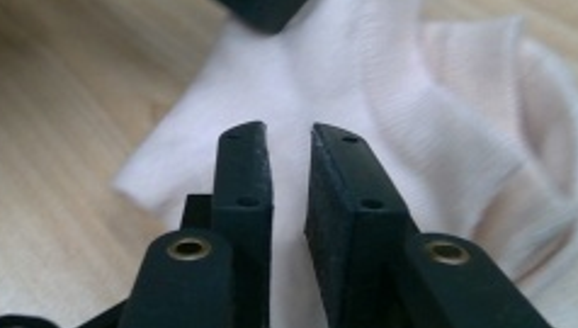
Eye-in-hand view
How much farther from the camera is the point at 574,52 than the point at 494,146 (metres)? Round it. Just the number. 0.06
What's the distance from my viewpoint to the point at 387,304 (metres)? Round it. Just the number. 0.08
What is the distance between the camera and the point at 159,6 (metres)? Round it. Just the number. 0.18
i need the depth for the point at 377,326
[metres] Round it. Just the number. 0.08
what depth is the point at 537,59 at
[metres] Round it. Just the number. 0.12
What's the distance from my viewpoint to the point at 506,207 (metres)? Round it. Just the number. 0.10
